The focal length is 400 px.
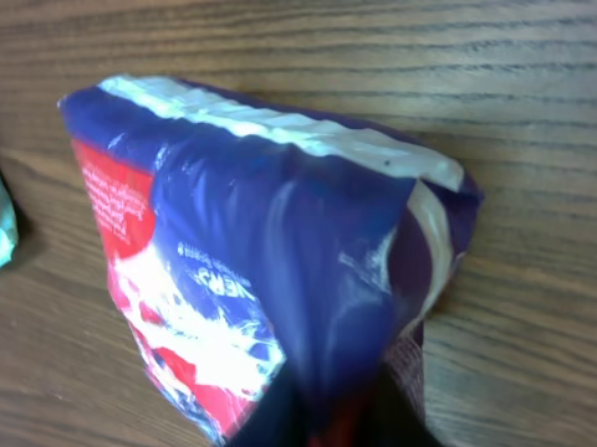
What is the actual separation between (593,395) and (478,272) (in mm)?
70

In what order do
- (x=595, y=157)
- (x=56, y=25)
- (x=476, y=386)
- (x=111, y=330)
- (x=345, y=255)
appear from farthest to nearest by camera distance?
(x=111, y=330) → (x=56, y=25) → (x=476, y=386) → (x=595, y=157) → (x=345, y=255)

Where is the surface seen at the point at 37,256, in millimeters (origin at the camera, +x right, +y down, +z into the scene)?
(-164, 21, 268)

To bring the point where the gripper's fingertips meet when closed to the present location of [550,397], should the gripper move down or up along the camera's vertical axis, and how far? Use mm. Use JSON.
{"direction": "down", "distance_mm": 41}

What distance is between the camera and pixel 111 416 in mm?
271

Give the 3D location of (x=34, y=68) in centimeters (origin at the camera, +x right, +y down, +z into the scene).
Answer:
(-15.0, -8.8, 24.1)

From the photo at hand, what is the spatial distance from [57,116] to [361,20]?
18.0cm

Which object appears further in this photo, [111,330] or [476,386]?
[111,330]

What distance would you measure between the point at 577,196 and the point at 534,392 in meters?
0.087

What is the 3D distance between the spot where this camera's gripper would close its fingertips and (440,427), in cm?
12.7

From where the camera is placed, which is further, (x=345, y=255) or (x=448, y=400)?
(x=448, y=400)

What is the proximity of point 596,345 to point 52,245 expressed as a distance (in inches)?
11.64

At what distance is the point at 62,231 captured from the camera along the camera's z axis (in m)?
0.256

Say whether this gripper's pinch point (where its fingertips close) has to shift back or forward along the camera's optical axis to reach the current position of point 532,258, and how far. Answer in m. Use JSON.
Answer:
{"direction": "forward", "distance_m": 0.064}

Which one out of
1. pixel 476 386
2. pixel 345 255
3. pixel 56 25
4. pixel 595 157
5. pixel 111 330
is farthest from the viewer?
pixel 111 330

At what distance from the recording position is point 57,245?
26.0 cm

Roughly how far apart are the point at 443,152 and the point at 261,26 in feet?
0.329

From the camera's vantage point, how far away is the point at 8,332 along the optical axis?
0.963 feet

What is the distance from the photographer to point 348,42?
6.76 inches

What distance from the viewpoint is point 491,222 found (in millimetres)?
162

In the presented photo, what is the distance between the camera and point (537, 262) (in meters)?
0.158

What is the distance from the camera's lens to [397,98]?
0.168m

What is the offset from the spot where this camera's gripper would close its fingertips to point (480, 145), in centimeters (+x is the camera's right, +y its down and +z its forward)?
(6.6, -6.6, 6.4)

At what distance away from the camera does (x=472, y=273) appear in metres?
0.169

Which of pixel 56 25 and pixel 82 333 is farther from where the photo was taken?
pixel 82 333

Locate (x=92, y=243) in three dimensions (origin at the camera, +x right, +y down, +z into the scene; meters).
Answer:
(-0.120, 0.012, 0.248)

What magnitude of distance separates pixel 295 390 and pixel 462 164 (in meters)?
0.125
